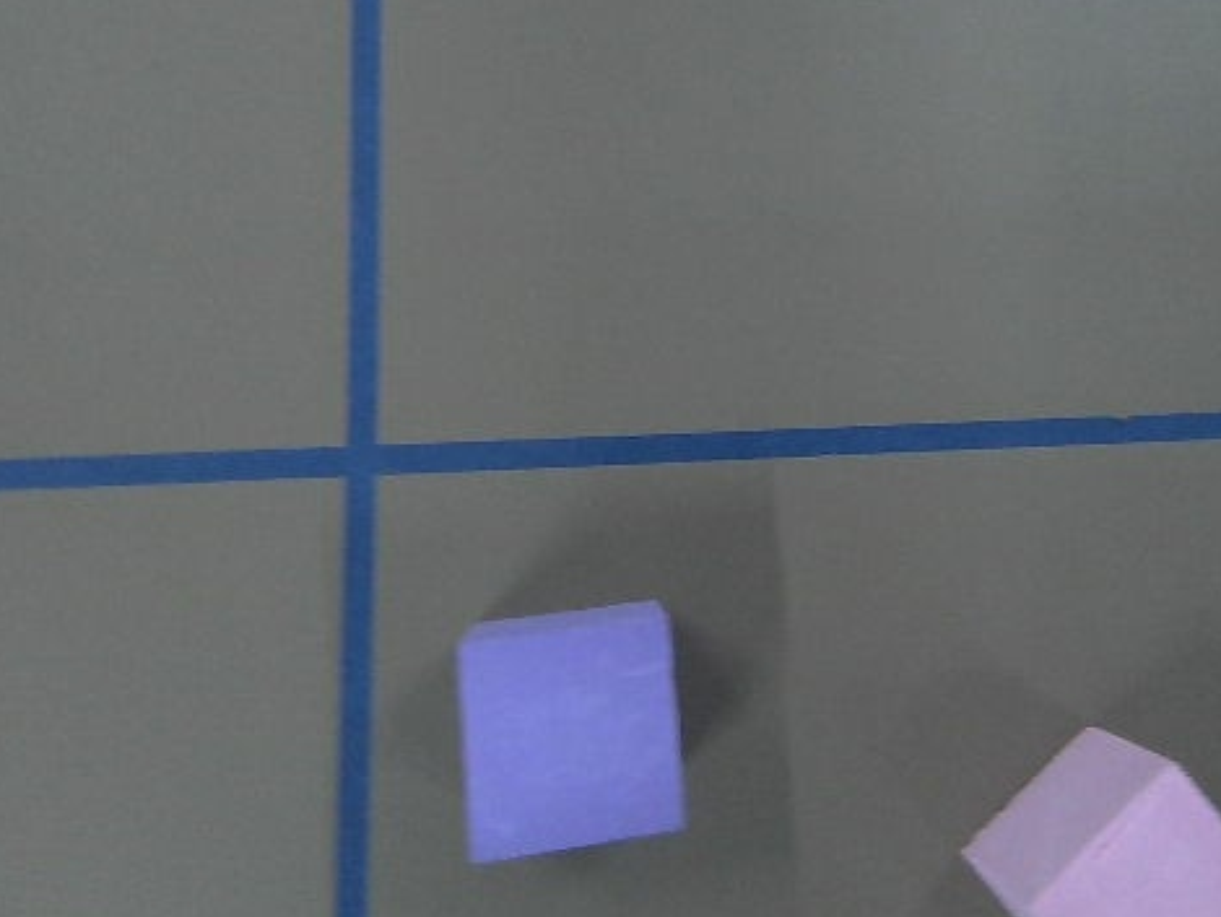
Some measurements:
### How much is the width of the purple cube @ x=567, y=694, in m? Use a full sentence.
Width-wise, the purple cube @ x=567, y=694 comes in at 0.059 m.

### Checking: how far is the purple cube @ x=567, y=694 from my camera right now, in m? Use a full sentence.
The range from the camera to the purple cube @ x=567, y=694 is 0.341 m.

